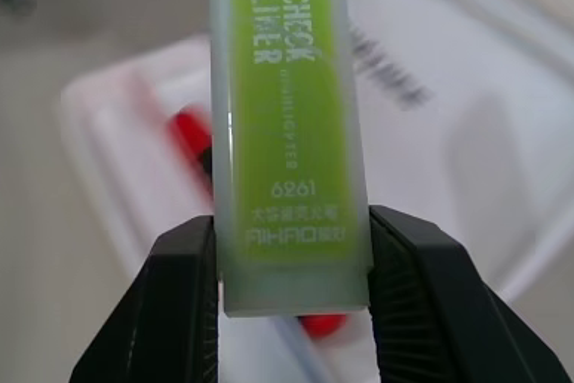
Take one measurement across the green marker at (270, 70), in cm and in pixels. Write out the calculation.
Real size ≈ 2.3 cm
Endpoints: (213, 74), (349, 65)
Size in pixels = √((349 - 213)² + (74 - 65)²) = 136 px
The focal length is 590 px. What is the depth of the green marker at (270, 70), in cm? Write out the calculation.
Distance from the camera = focal length × real size / size in pixels = 590 × 2.3 / 136 = 10.0 cm
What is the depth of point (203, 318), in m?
0.069
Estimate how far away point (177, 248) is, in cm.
8.0
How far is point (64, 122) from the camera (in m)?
0.298
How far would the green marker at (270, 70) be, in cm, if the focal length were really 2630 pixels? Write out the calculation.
Distance from the camera = focal length × real size / size in pixels = 2630 × 2.3 / 136 = 44.5 cm
